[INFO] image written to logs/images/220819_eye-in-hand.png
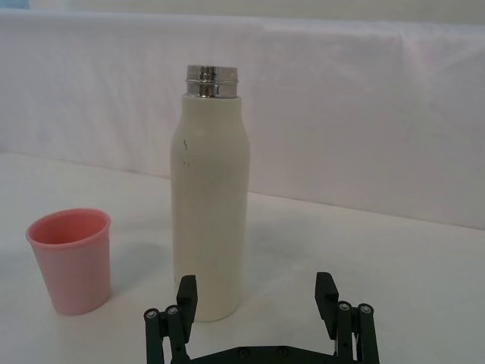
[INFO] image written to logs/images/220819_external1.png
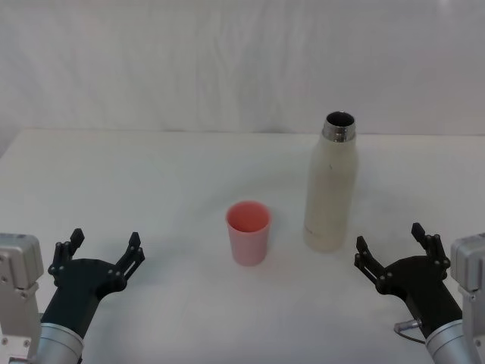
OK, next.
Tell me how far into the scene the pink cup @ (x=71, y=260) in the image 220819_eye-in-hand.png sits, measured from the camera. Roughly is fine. 25 centimetres
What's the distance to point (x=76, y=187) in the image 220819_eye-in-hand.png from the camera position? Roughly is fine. 55 centimetres
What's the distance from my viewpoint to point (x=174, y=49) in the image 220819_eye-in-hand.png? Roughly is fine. 51 centimetres
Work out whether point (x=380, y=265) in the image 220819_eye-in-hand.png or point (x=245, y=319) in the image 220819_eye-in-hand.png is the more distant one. Point (x=380, y=265) in the image 220819_eye-in-hand.png
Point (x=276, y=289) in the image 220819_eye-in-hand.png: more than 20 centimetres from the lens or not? Yes
